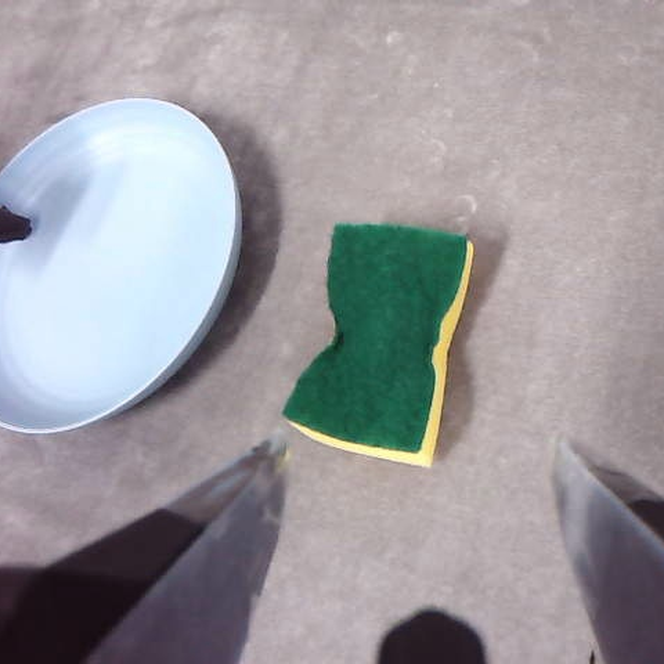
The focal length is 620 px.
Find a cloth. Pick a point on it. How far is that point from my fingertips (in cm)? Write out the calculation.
Where the fingertips would meet: at (421, 450), depth ≈ 13.4 cm
Cloth: at (381, 339), depth ≈ 27.6 cm
Ahead = object depth − fingertip depth = 27.6 − 13.4 = 14.2 cm
Right of the fingertips ≈ -1.8 cm
Down from the fingertips ≈ -2.2 cm
Straight-line distance = √(ahead² + right² + down²) = √(14.2² + (-1.8)² + (-2.2)²) = 14.5 cm
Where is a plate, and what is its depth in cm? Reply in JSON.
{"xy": [105, 262], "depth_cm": 37.3}
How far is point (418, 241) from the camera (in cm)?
28.5
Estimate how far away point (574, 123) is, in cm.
31.6
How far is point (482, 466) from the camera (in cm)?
27.9
